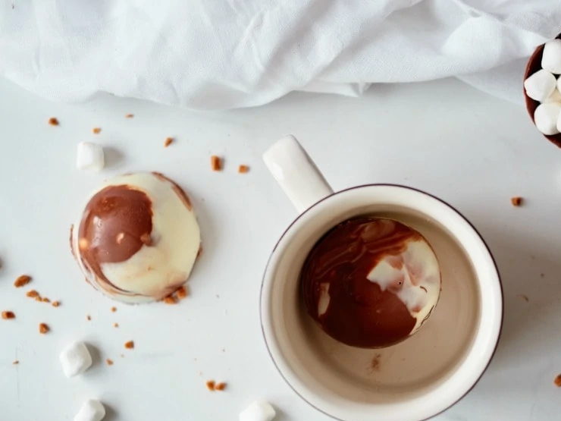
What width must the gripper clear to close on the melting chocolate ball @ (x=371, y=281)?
6.2 centimetres

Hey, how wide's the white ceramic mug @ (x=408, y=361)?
10.1 centimetres

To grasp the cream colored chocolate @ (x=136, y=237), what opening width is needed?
6.3 centimetres

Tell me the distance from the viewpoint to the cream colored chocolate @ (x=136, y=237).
51.4 centimetres

